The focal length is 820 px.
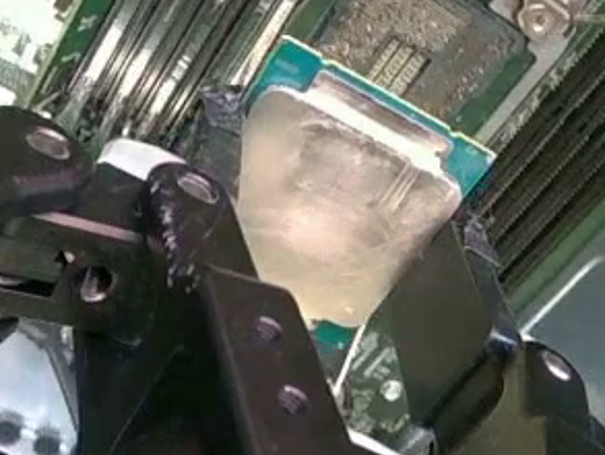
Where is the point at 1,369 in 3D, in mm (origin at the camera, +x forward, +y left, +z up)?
(305, 114, -53)

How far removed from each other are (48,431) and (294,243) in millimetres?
215

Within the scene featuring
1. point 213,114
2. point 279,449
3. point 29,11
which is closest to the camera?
point 279,449

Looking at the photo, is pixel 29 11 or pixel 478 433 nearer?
pixel 478 433

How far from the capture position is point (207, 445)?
76 millimetres

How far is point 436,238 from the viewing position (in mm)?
152

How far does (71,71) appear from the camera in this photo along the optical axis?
0.224 metres

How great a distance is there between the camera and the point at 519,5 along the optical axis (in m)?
0.226

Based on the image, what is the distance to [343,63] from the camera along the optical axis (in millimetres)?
232

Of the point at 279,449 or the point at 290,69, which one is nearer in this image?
the point at 279,449

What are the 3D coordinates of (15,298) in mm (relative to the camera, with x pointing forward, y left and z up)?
(99, 35, -9)

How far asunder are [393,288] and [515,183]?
0.115 m

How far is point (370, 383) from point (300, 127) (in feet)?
0.591

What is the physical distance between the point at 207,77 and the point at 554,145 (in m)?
0.106

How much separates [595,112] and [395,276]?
0.397ft

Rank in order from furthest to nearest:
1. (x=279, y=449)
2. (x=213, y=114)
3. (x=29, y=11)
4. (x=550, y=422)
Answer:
(x=29, y=11)
(x=213, y=114)
(x=550, y=422)
(x=279, y=449)

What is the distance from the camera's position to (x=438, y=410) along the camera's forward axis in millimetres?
128

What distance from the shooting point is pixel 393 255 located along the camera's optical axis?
15.4 cm

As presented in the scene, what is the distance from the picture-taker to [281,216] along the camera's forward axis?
0.484 ft

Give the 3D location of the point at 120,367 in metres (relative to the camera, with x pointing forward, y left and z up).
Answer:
(0.104, 0.023, -0.018)

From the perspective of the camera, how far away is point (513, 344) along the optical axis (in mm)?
125

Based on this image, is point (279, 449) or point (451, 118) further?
point (451, 118)

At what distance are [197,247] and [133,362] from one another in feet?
0.054
